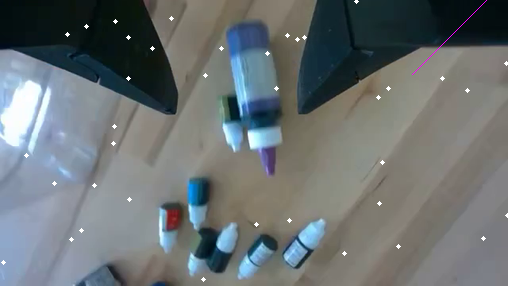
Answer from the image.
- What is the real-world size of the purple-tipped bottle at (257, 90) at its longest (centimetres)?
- I'd say 12.3 cm.
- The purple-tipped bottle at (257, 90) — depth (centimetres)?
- The purple-tipped bottle at (257, 90) sits about 19.8 cm away.
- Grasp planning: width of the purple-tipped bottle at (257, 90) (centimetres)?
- Looks like 3.2 cm.
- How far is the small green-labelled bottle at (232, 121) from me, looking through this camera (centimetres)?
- 22.7 cm or so.
